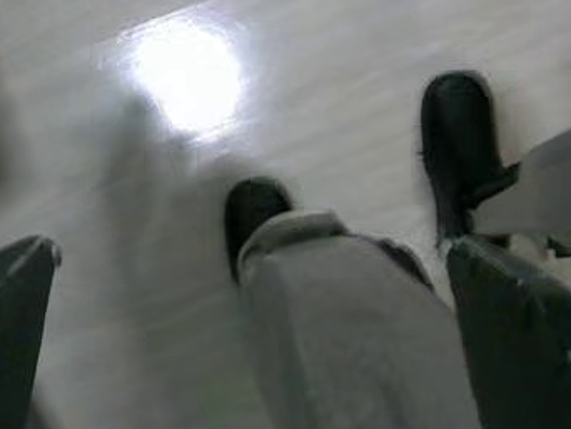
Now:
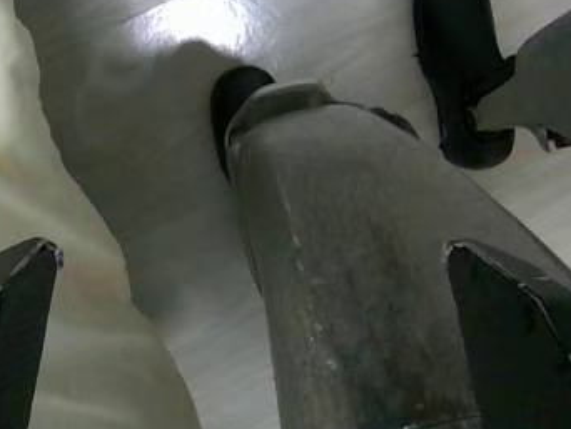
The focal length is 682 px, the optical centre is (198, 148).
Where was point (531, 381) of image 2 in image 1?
on the gripper
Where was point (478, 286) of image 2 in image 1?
on the gripper
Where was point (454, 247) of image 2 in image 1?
on the gripper
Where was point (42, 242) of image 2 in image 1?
on the gripper
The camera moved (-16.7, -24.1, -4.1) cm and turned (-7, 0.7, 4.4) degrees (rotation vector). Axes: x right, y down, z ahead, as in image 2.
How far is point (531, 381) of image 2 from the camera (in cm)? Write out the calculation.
In image 1: it moves with the camera, so can't triangulate
Depth ≈ 8.6 cm
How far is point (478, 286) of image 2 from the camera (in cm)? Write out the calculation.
In image 1: it moves with the camera, so can't triangulate
Depth ≈ 10.3 cm
